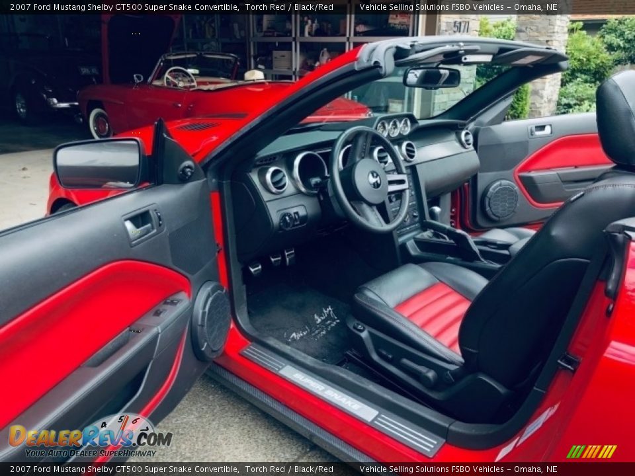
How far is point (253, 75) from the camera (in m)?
6.215
